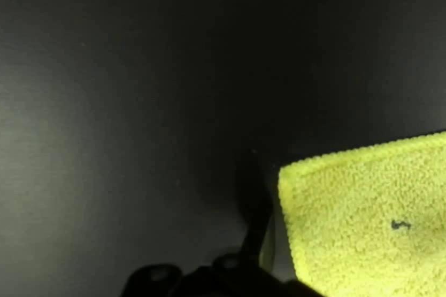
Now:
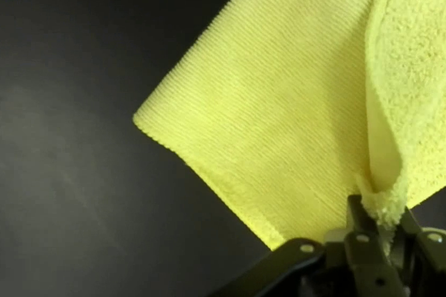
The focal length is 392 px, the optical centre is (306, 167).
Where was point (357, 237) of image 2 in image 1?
on the gripper
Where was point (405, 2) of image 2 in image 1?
out of view
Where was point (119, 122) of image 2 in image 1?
out of view
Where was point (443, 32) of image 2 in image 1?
out of view
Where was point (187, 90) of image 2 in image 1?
out of view
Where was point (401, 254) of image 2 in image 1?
on the gripper
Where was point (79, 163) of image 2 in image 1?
out of view
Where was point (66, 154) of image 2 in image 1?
out of view
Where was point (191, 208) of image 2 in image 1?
out of view
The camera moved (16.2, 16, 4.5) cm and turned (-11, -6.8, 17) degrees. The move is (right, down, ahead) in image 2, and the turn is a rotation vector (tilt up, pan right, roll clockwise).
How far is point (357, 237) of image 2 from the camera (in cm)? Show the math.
Match in image 1: it moves with the camera, so can't triangulate
Estimated depth ~ 12.8 cm
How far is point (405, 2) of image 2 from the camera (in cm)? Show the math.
Match in image 1: out of view, so can't triangulate
Estimated depth ~ 17.5 cm
